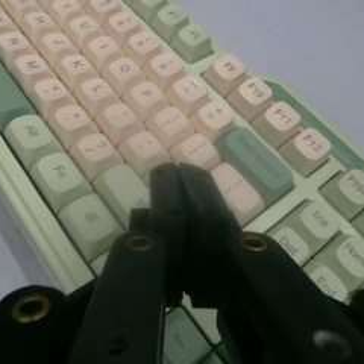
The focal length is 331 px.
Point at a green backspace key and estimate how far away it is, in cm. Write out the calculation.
Pixel: (255, 163)
Edge pixels: (229, 133), (283, 195)
Apparent span = √((283 - 229)² + (195 - 133)²) = 82 px
True span ≈ 3.6 cm
Distance = focal length · true span / apparent span = 331 · 3.6 / 82 = 14.5 cm
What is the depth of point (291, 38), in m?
0.266
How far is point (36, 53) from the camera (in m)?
0.165
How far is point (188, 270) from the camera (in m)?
0.079
